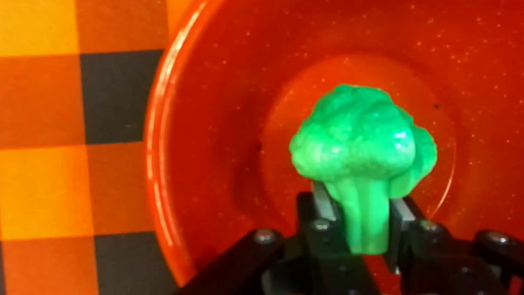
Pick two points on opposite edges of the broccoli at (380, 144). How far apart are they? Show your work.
Actual span ≈ 3.9 cm
Edge pixels: (332, 197), (409, 115)
Apparent span = √((409 − 332)² + (197 − 115)²) = 112 px
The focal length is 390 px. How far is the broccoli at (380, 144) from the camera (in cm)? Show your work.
Distance = focal length × actual span / apparent span = 390 × 3.9 / 112 = 13.6 cm
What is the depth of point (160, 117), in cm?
12.8
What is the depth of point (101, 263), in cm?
18.9
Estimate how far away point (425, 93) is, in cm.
17.6
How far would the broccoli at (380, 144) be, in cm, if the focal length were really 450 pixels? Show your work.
Distance = focal length × actual span / apparent span = 450 × 3.9 / 112 = 15.7 cm
